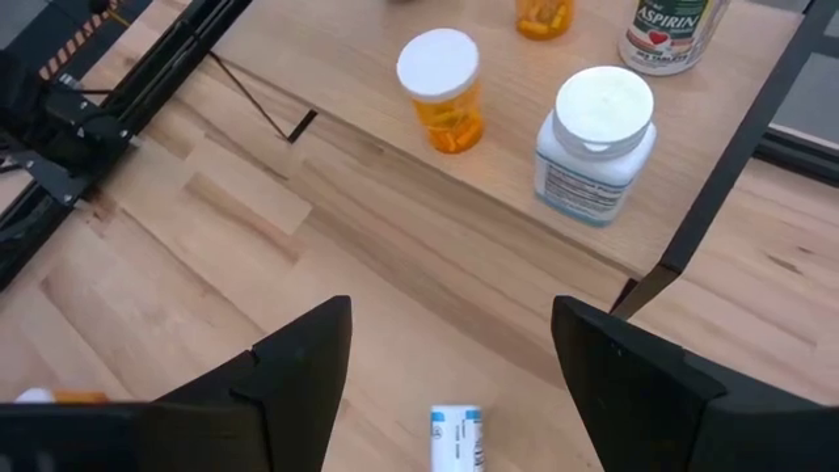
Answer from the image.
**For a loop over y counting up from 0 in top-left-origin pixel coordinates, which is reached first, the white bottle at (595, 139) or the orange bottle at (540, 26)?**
the orange bottle

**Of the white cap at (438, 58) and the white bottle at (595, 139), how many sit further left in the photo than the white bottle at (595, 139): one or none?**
one

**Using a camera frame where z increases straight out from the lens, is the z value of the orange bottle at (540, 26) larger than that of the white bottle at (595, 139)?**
yes

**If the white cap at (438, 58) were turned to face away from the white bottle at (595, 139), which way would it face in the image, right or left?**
left

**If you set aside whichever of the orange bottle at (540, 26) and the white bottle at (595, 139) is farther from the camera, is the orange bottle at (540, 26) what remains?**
no

